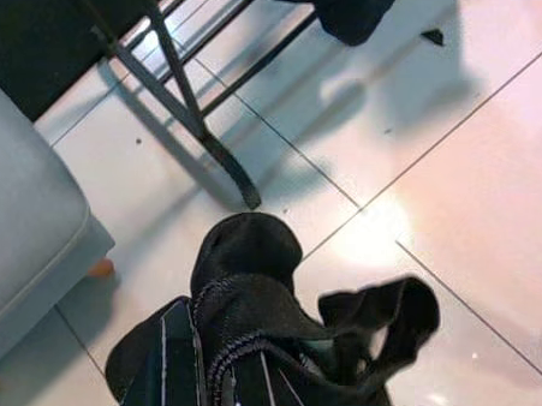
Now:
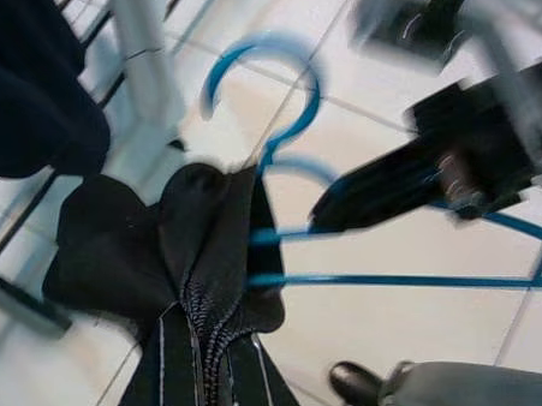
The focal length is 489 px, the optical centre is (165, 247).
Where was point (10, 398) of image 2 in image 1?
[181, 259]
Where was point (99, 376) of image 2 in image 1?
hidden
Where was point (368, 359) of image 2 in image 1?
out of view
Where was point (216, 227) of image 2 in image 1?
moved
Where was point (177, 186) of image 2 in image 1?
moved
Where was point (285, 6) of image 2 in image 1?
out of view
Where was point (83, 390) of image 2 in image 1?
hidden
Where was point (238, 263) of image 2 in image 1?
on the gripper
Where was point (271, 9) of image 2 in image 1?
out of view
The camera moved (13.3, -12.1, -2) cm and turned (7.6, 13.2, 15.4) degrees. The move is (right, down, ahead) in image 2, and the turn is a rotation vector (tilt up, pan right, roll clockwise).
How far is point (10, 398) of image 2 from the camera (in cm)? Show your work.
In image 1: (181, 259)
Lens distortion: small
Without the rotation = (181, 259) rotated by (-7.6, -13.2, -15.4) degrees = (79, 335)
Parallax in x = 79 − 10 = 69 px
Pixels from centre = 79 − 165 = -86 px
Depth = (focal length × move right − pixels from centre × move ahead) / parallax = (489 × 13.3 − (-86) × (-2)) / 69 = (6503.7 − 172) / 69 = 6331.7 / 69 = 91.8 cm
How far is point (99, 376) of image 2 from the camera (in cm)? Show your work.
In image 1: hidden, so can't triangulate
Depth ≈ 88.6 cm
